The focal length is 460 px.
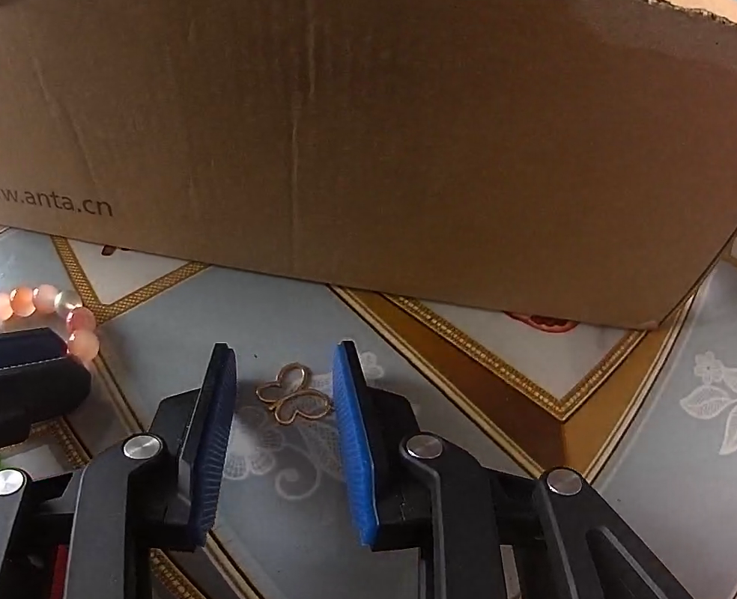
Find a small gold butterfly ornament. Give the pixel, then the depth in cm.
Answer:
(293, 395), 12.5 cm

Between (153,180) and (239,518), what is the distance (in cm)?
9.6

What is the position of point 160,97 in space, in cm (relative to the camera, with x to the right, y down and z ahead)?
(-4.9, -4.9, 9.6)

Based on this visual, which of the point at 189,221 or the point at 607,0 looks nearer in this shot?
the point at 607,0

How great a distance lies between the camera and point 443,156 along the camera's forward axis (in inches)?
4.10

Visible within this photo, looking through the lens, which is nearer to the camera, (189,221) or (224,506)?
(224,506)

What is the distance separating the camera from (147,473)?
2.76 inches

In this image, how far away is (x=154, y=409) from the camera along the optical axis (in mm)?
116

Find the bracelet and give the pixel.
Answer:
(30,302)

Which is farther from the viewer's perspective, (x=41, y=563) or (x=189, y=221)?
(x=189, y=221)

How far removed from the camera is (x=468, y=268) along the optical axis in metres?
0.135

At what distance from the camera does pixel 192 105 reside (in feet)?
0.320

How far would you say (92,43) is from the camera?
0.270ft

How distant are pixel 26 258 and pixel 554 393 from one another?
193mm

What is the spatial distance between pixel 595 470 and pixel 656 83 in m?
0.105

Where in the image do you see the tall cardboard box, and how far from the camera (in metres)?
[352,96], 0.093 metres

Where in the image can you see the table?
(689, 418)

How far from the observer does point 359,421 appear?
0.090m

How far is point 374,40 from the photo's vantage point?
0.268 ft

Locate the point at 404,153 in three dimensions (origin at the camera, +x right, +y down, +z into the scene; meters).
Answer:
(0.009, -0.034, 0.105)

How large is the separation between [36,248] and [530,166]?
17.1 cm
